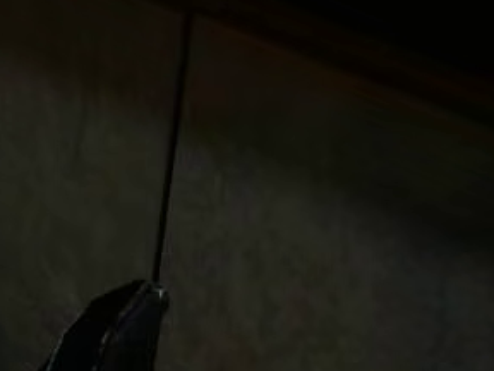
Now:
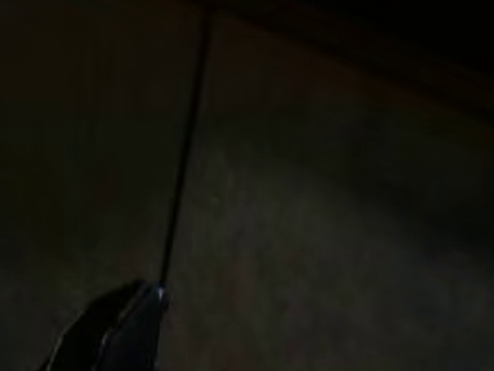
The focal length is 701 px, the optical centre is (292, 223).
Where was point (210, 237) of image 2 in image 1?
[200, 240]
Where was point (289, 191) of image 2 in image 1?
[275, 192]
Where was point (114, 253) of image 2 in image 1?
[106, 258]
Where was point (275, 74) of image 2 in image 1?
[256, 76]
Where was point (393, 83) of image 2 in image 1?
[373, 81]
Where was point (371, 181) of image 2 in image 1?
[355, 179]
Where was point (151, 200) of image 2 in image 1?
[141, 204]
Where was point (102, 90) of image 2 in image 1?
[88, 96]
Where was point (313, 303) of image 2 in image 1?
[303, 303]
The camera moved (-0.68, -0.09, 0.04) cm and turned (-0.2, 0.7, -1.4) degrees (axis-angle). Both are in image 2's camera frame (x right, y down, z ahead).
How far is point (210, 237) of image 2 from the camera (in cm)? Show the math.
Match in image 1: (200, 240)
Lens distortion: small
Corrected for the turn = (200, 240) rotated by (0.2, -0.7, 1.4) degrees = (191, 235)
Parallax in x = 191 - 210 = -19 px
Pixels from centre = 191 - 292 = -101 px
Depth = (focal length * move right - pixels from centre * move ahead) / parallax = (701 * (-0.68) - (-101) * 0.04) / (-19) = (-476.68 - (-4.04)) / (-19) = -472.64 / (-19) = 24.9 cm
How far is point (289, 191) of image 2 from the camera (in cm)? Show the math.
Match in image 1: (275, 192)
Lens distortion: small
Corrected for the turn = (275, 192) rotated by (0.2, -0.7, 1.4) degrees = (267, 189)
Parallax in x = 267 - 289 = -22 px
Pixels from centre = 267 - 292 = -25 px
Depth = (focal length * move right - pixels from centre * move ahead) / parallax = (701 * (-0.68) - (-25) * 0.04) / (-22) = (-476.68 - (-1)) / (-22) = -475.68 / (-22) = 21.6 cm
